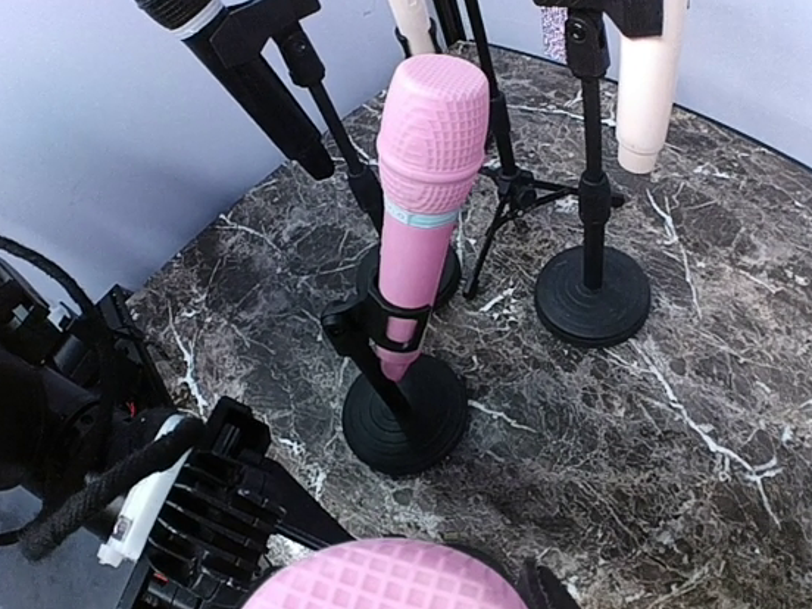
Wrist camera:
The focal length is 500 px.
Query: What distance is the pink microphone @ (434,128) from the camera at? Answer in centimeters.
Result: 17.5 centimeters
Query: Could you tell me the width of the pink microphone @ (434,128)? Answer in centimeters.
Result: 3.7 centimeters
